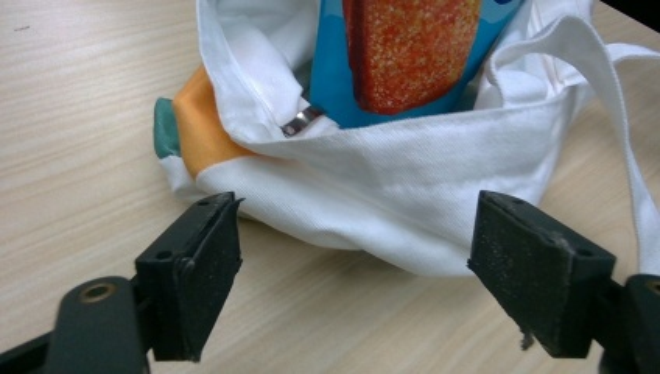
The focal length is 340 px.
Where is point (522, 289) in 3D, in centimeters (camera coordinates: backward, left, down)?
(-7.8, -4.5, 2.4)

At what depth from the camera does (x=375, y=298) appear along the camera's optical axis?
0.164 meters

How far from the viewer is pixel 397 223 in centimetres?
14.8

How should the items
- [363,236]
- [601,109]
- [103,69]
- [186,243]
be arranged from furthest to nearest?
[601,109] → [103,69] → [363,236] → [186,243]

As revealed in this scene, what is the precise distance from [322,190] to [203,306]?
0.256ft

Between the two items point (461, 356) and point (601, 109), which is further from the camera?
point (601, 109)

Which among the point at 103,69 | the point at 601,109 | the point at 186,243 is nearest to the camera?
the point at 186,243

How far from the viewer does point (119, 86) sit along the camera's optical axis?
20.9 centimetres

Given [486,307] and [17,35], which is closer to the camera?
[486,307]

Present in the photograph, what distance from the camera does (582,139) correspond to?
0.266 meters

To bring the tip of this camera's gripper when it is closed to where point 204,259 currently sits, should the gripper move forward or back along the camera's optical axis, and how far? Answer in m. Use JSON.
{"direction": "back", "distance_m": 0.038}

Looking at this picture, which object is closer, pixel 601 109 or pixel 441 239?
pixel 441 239

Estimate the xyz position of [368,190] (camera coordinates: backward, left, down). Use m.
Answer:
(-0.142, -0.017, 0.002)

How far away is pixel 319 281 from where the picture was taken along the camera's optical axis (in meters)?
0.166

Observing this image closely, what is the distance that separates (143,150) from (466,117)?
0.550 ft

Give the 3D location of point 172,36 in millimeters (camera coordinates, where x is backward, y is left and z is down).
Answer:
(-244, 114, -109)

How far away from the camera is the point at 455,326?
0.525 feet

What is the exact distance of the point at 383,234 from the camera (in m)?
0.144

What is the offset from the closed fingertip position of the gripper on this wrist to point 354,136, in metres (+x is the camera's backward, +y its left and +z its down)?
(-0.016, 0.001, -0.026)

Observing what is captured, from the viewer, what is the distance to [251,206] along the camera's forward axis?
0.460ft

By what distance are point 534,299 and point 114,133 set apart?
21.1cm

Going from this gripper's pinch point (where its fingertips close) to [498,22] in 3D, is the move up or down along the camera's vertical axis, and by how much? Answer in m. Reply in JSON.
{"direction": "up", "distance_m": 0.092}

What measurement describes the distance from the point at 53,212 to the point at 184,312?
0.461 ft

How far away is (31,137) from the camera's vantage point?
0.179m

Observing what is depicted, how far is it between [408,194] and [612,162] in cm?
21.5

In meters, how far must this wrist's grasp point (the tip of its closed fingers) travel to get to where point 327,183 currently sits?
0.034

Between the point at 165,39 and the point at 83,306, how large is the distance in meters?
0.234
